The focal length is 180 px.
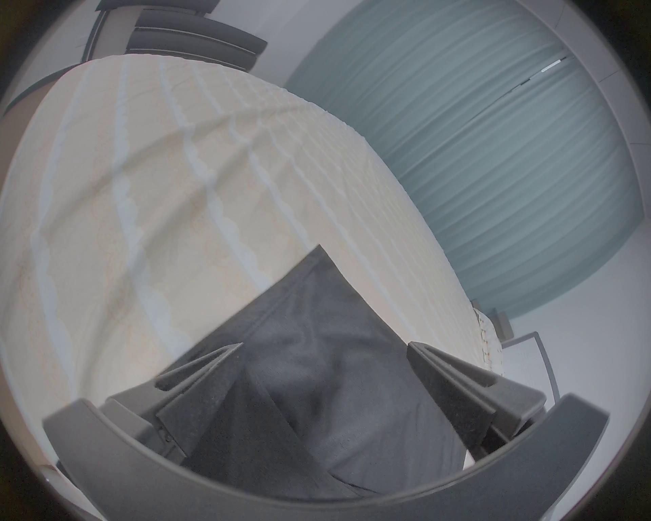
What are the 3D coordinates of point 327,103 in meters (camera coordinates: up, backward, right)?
(1.498, -1.335, 0.024)

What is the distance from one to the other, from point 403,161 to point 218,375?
1608 millimetres

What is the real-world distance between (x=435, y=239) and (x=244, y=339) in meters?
1.154

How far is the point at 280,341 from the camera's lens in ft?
0.392

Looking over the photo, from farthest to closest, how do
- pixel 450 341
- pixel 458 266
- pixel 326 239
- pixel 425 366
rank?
pixel 458 266, pixel 450 341, pixel 326 239, pixel 425 366

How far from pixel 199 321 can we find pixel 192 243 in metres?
0.058

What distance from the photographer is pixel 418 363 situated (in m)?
0.077

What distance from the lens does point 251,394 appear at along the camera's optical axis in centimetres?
9.0

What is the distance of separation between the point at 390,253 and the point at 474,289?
1.545 m

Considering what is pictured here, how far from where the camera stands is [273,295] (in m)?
0.136

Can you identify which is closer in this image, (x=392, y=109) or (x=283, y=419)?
(x=283, y=419)

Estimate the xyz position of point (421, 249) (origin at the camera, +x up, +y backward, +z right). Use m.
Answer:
(0.040, -0.565, 0.337)

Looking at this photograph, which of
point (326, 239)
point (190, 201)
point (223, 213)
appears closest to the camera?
point (190, 201)

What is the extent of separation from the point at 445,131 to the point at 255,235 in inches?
62.79

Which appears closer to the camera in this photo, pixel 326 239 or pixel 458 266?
pixel 326 239

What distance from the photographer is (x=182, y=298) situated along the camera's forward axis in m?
0.094

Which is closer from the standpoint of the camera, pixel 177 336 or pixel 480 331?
pixel 177 336

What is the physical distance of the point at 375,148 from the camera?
1.311 meters

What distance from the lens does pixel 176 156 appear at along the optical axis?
124 millimetres

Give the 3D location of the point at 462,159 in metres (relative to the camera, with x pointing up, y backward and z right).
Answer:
(0.762, -0.999, 1.037)

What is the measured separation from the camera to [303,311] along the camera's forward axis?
14.3cm

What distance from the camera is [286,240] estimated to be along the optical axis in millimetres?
177

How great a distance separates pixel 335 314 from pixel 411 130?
158.4 centimetres
